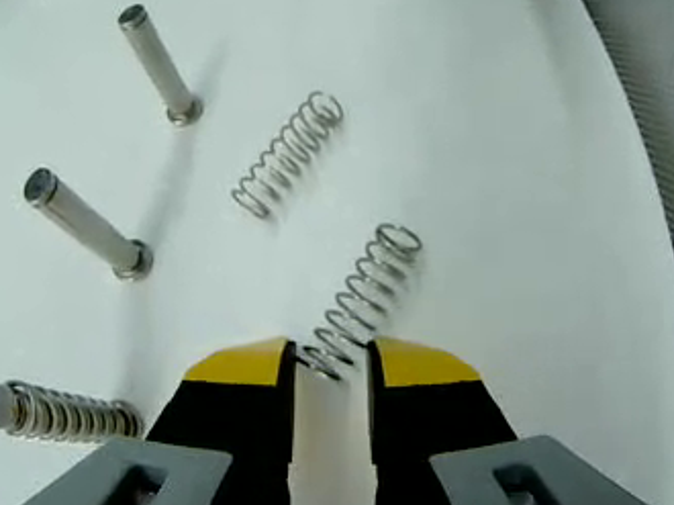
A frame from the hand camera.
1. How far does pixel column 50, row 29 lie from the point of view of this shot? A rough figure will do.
about 9in
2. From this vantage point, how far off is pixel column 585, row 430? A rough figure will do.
about 4in
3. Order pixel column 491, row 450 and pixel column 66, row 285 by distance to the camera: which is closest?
pixel column 491, row 450
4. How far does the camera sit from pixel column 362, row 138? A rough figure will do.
about 6in
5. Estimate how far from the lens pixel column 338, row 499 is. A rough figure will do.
about 5in
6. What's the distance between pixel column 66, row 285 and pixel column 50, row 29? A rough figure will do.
about 8in
